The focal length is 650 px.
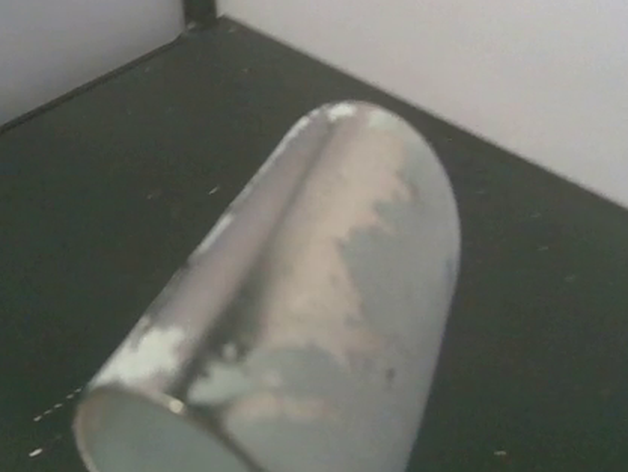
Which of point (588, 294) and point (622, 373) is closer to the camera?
point (622, 373)

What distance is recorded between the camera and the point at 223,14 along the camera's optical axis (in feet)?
2.379

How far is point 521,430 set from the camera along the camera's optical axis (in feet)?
1.217

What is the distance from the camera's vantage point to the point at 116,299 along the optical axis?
1.387 ft

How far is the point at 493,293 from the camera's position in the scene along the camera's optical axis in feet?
1.438

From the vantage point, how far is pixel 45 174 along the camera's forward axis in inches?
19.97

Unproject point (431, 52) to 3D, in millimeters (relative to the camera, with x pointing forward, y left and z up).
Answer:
(566, -100, 159)

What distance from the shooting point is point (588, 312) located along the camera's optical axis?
42.9 cm

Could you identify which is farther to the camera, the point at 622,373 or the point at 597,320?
the point at 597,320

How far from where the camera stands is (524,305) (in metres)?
0.433

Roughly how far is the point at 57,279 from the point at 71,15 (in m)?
0.316

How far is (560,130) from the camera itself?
525 millimetres

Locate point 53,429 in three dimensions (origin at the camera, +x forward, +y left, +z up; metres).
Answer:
(0.357, 0.146, -0.108)

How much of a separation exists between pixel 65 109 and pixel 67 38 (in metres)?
0.100

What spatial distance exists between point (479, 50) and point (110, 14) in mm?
372

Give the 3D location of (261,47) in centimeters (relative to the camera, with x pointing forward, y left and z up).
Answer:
(65.7, 5.4, 19.2)

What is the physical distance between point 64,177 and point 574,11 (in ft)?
1.314

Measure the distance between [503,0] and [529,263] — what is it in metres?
0.200

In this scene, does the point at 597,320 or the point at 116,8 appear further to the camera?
the point at 116,8

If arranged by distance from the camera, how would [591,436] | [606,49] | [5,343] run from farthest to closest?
[606,49], [5,343], [591,436]

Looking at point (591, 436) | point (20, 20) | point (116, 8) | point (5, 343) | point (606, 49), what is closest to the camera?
point (591, 436)

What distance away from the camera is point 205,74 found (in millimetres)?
617

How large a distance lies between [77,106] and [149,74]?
0.079 metres
